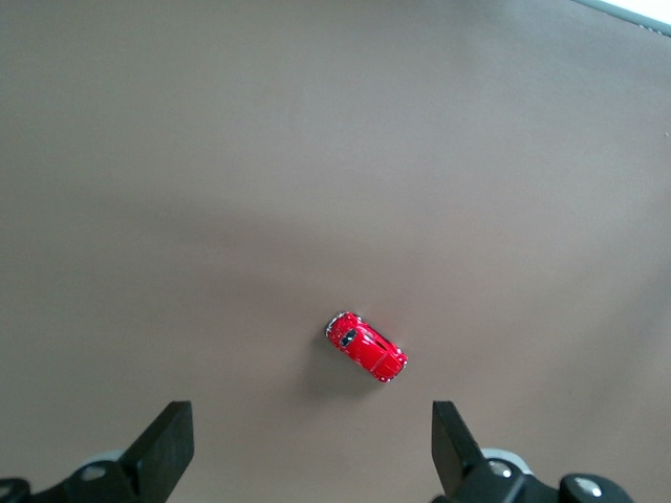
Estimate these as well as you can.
The left/right gap between the gripper fingers and the toy measures four centimetres right.
Along the gripper's pointing direction, the toy lies ahead of the fingertips by thirty-two centimetres.
